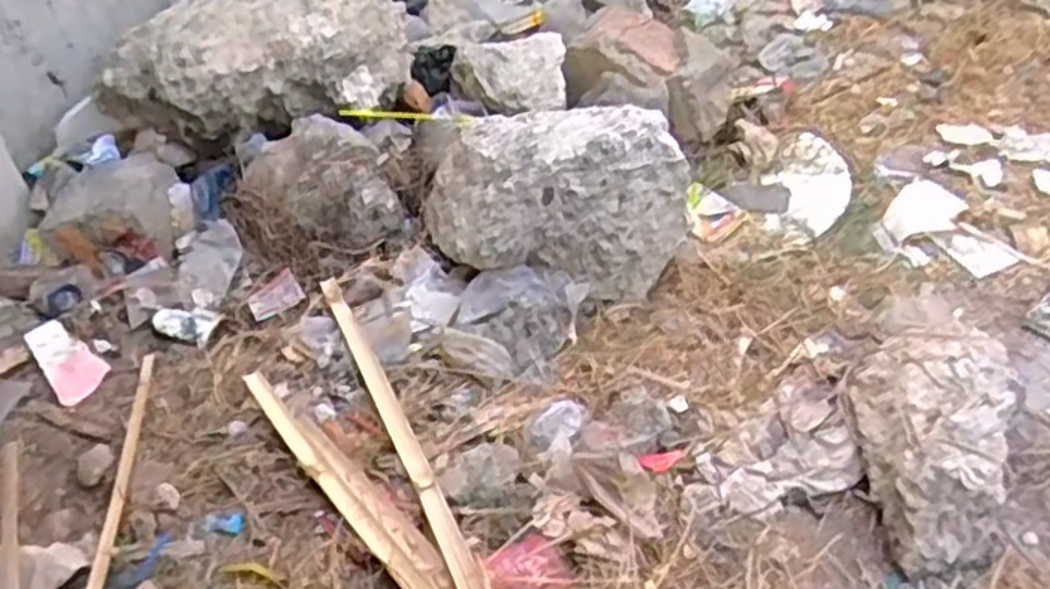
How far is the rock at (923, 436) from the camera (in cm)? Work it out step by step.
Endpoints: (937, 326), (937, 574)
True size ≈ 27.0 cm
Size in the image = 574 - 326 = 248 px
Focal length ≈ 890 px
Distance from the camera = focal length × true size / size in the image = 890 × 27.0 / 248 = 96.9 cm
